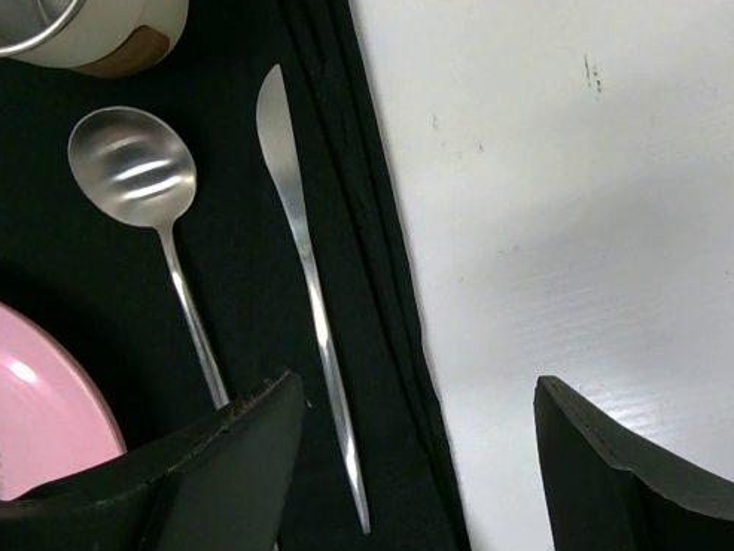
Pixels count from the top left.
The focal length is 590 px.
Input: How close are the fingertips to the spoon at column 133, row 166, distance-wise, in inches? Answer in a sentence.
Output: From the fingertips, the distance to the spoon at column 133, row 166 comes to 6.7 inches.
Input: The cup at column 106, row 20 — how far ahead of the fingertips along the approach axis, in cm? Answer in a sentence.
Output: The approach depth from the fingertips to the cup at column 106, row 20 is about 11.0 centimeters.
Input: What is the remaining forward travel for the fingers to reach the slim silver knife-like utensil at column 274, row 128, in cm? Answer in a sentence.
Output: In the pointing direction, the distance still to close between the jaws and the slim silver knife-like utensil at column 274, row 128 is 14.1 centimeters.
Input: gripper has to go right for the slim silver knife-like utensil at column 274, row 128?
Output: no
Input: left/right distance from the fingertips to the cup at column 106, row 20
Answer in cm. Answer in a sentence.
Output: Taken left-right from the claw, the cup at column 106, row 20 is located 10.2 centimeters to the left.
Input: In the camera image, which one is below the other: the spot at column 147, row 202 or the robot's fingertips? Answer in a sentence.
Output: The robot's fingertips appear below the spot at column 147, row 202 in the camera image.
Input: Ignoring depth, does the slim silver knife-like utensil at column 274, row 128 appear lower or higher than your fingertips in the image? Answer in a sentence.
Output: The slim silver knife-like utensil at column 274, row 128 is higher in the image.
